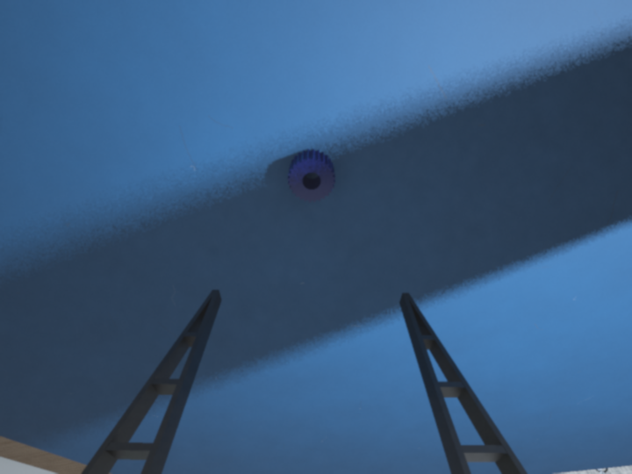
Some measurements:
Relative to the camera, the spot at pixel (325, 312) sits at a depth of 219 mm.
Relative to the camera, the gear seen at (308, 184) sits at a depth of 143 mm.
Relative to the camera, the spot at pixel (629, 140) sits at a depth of 139 mm.
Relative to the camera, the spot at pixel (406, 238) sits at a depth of 175 mm.
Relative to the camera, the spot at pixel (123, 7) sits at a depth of 107 mm.
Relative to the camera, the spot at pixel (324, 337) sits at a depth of 240 mm.
